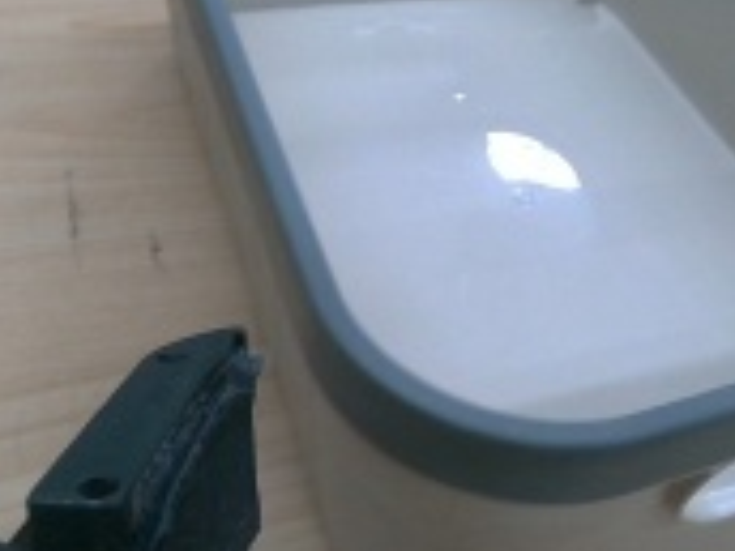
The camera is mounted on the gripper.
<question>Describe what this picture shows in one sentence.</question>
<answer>A white container with a blue-grey rim sits on a pale wooden surface, with a dark gripper finger at the lower left.</answer>
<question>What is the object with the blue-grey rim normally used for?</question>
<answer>It is normally used for holding or storing things.</answer>
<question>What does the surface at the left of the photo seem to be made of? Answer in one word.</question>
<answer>Wood</answer>
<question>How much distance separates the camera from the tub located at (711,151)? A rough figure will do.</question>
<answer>32 centimeters</answer>
